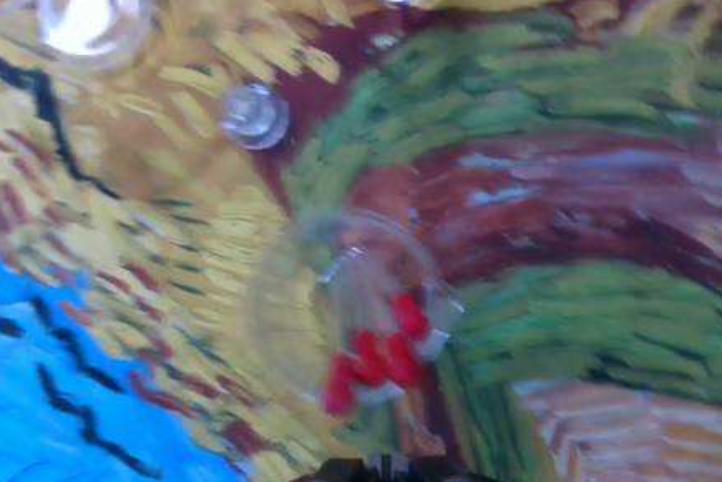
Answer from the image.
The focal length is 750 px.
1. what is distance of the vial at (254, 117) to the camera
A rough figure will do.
43 cm.
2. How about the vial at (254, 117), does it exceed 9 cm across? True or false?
False.
